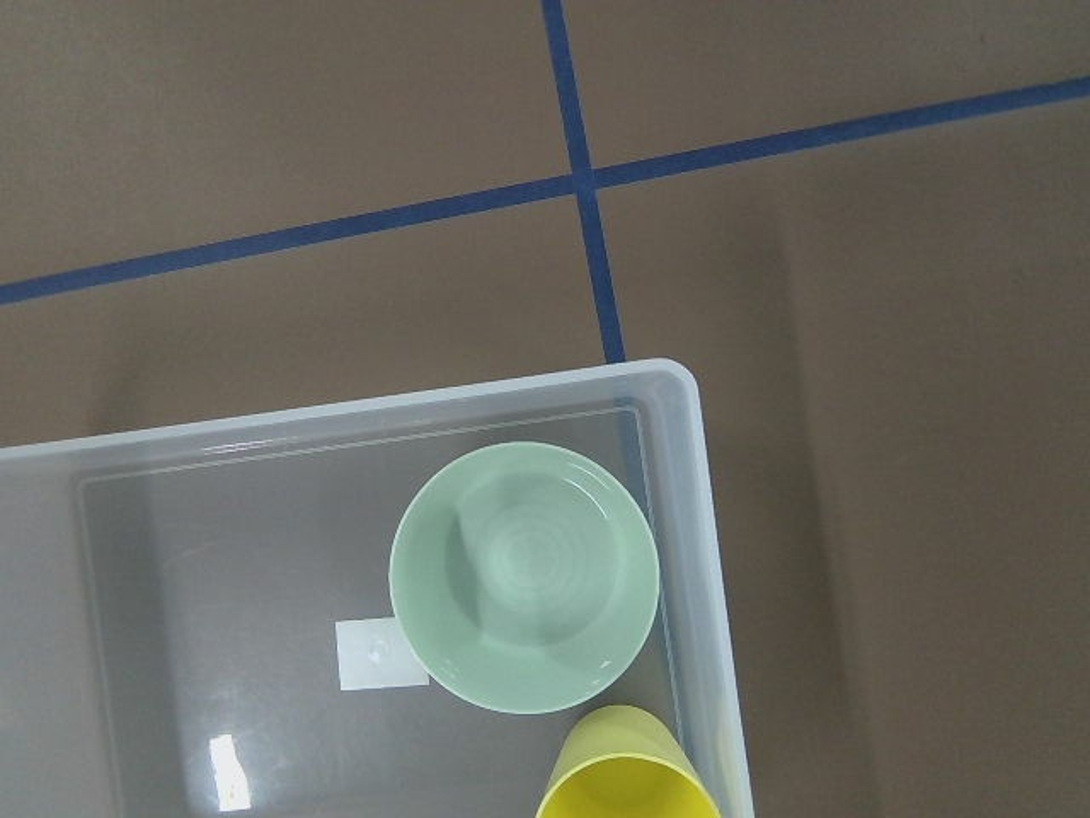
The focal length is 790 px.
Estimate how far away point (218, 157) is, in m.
0.401
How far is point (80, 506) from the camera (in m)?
0.403
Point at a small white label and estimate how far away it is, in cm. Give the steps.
Location: (382, 653)
Edge pixels: (379, 619), (384, 687)
Span in pixels = sqrt((384 - 379)^2 + (687 - 619)^2) = 68 px
Physical span: about 3.4 cm
Distance = focal length * physical span / span in pixels = 790 * 3.4 / 68 = 39.5 cm
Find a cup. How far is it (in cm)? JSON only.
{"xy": [627, 776], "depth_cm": 37.1}
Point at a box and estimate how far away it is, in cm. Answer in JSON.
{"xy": [205, 544], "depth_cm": 40.1}
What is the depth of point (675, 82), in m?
0.392
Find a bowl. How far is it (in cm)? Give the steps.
Location: (523, 576)
Edge pixels: (524, 442), (524, 713)
Span in pixels = 713 - 442 = 271 px
Physical span: about 12.4 cm
Distance = focal length * physical span / span in pixels = 790 * 12.4 / 271 = 36.1 cm
